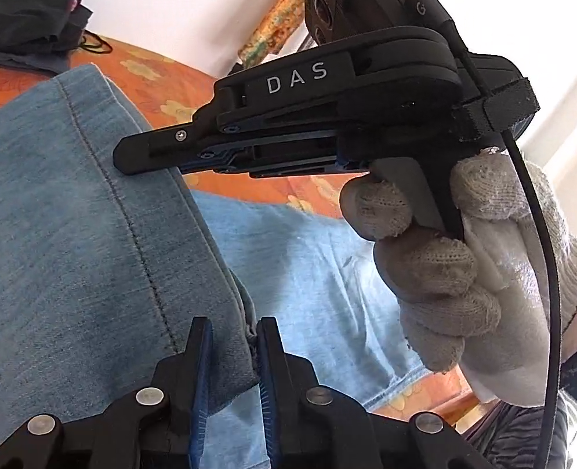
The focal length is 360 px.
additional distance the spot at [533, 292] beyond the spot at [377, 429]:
5.3 cm
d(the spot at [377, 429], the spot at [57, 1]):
52.0 cm
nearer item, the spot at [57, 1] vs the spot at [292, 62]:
the spot at [292, 62]
